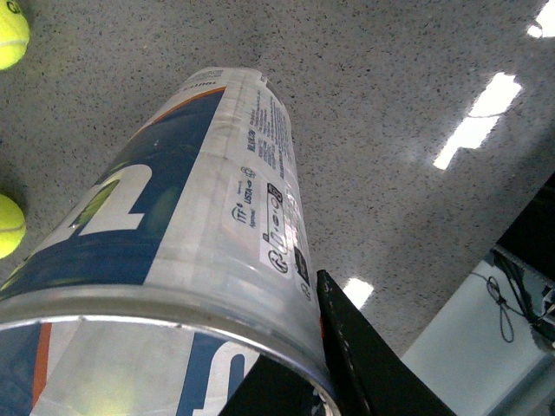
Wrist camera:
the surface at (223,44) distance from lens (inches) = 11.2
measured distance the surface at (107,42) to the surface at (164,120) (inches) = 8.8
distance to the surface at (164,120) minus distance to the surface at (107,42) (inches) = -6.6
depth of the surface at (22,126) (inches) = 12.1
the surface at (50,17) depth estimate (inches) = 11.0
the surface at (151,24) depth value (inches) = 11.1
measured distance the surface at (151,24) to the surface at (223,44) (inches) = 2.4
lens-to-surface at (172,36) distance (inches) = 11.2
